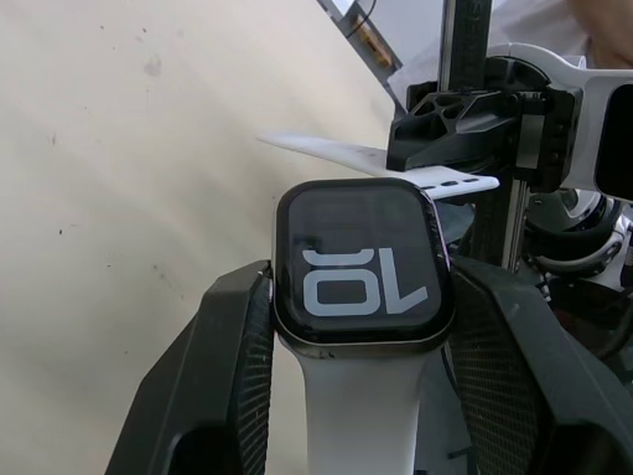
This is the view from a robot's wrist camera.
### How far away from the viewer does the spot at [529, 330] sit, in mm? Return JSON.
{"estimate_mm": 66}

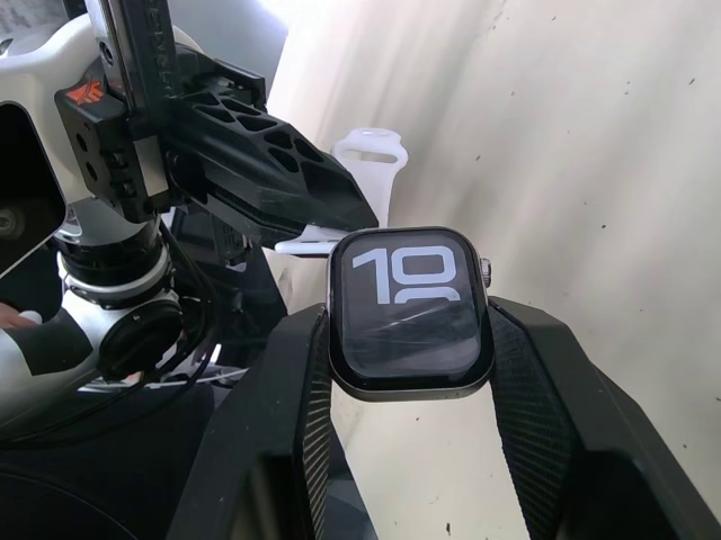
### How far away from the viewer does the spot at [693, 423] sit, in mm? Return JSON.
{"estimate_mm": 103}

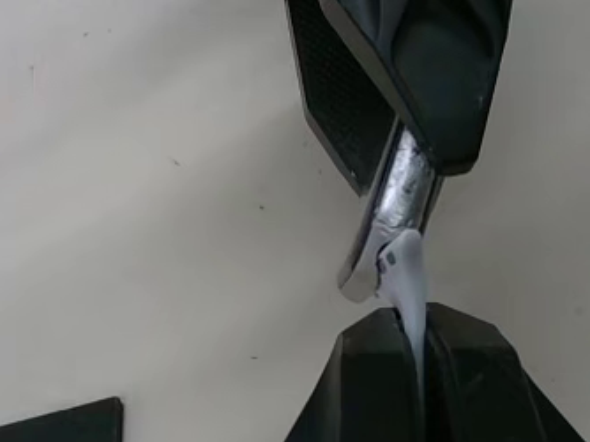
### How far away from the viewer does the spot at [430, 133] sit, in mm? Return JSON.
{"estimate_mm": 92}

